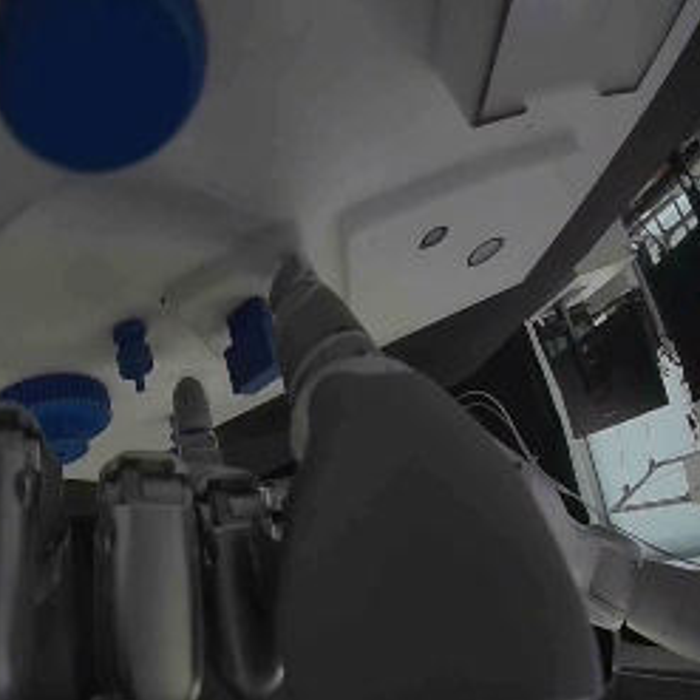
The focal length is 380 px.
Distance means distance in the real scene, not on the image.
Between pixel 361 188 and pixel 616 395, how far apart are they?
1.66 m

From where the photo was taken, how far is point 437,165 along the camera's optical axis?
139 millimetres

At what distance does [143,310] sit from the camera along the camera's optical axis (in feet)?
0.42

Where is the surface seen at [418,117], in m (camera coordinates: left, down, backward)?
(-0.022, -0.058, -0.114)

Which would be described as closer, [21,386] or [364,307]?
[21,386]

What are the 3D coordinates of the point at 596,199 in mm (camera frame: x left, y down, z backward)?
(-176, -89, -242)

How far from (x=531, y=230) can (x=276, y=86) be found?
179 mm

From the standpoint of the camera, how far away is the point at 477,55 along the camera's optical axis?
0.08 meters

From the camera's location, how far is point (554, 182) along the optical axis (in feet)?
0.57

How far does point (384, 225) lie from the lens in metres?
0.14

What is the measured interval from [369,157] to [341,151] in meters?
0.01

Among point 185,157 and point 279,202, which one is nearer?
point 185,157

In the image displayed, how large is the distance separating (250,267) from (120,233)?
4.7 centimetres

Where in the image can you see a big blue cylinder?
[92,9]

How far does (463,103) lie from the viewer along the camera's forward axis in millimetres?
94

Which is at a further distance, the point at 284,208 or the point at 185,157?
the point at 284,208

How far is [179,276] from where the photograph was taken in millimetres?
126

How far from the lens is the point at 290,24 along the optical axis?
62 mm
